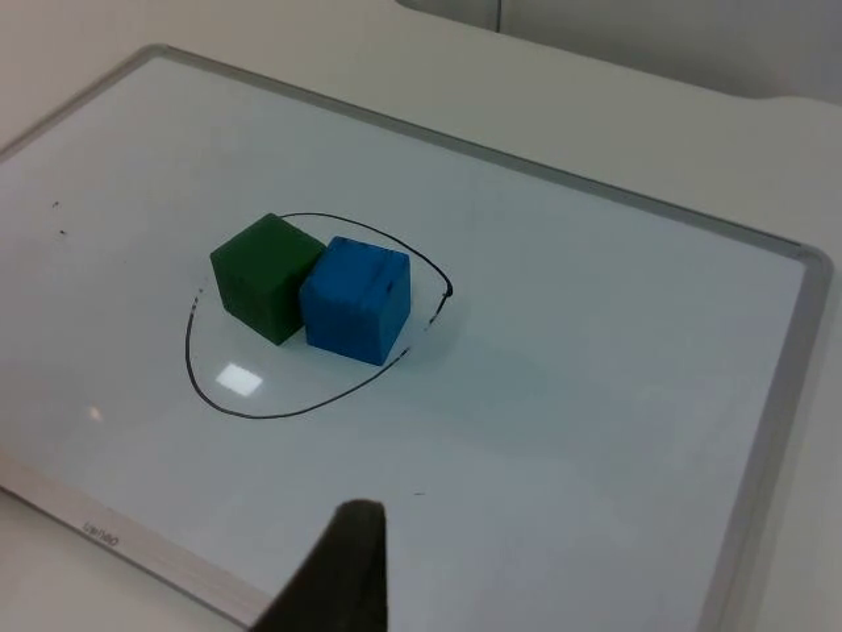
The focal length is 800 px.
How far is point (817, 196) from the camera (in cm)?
57.8
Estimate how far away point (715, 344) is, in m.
0.49
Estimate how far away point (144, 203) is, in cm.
57.2
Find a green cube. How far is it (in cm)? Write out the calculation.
Position in the image: (267, 275)
Endpoints: (237, 317), (297, 229)
Size in pixels = sqrt((297 - 237)**2 + (317 - 229)**2) = 107 px
True size ~ 6.5 cm
Depth = focal length * true size / size in pixels = 800 * 6.5 / 107 = 48.6 cm
